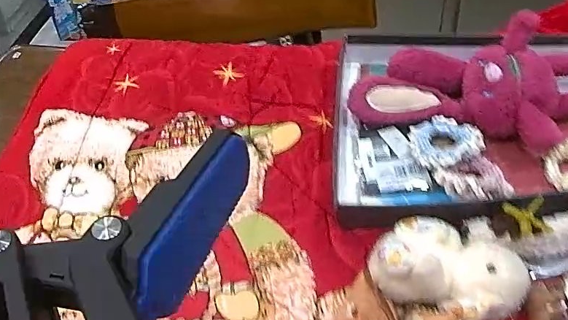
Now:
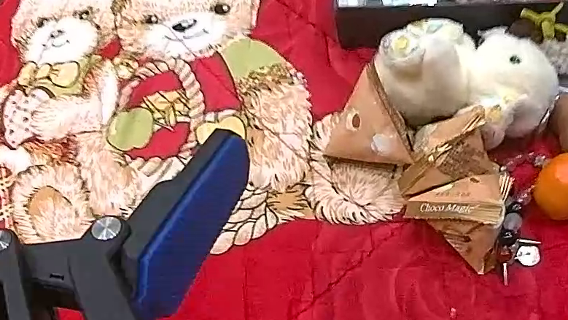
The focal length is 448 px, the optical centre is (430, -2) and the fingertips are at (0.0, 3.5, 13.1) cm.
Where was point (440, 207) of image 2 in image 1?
out of view
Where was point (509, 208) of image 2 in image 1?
out of view
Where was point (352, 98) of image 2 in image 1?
[351, 291]
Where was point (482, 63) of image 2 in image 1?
[463, 268]
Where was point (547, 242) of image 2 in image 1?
out of view
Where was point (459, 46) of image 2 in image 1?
[444, 250]
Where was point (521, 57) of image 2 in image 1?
[497, 266]
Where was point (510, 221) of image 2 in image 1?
out of view
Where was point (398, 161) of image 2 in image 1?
out of view
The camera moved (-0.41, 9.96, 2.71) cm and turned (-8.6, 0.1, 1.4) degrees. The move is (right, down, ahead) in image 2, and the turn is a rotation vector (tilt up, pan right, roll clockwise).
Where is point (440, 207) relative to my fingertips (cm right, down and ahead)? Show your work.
Match in image 1: out of view, so can't triangulate
Estimated depth ~ 20.4 cm
Right of the camera ~ 0.5 cm
Down from the camera ~ 10.3 cm
From the fingertips = (right, down, depth) - fingertips = (0.5, 10.3, 20.4) - (0.0, 3.5, 13.1) = (0.5, 6.8, 7.3) cm
Is that point where the fingertips would close? no
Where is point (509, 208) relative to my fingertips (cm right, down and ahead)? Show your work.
Match in image 1: out of view, so can't triangulate
Estimated depth ~ 21.7 cm
Right of the camera ~ 4.2 cm
Down from the camera ~ 11.2 cm
From the fingertips = (right, down, depth) - fingertips = (4.2, 11.2, 21.7) - (0.0, 3.5, 13.1) = (4.2, 7.7, 8.6) cm
Is that point where the fingertips would close? no
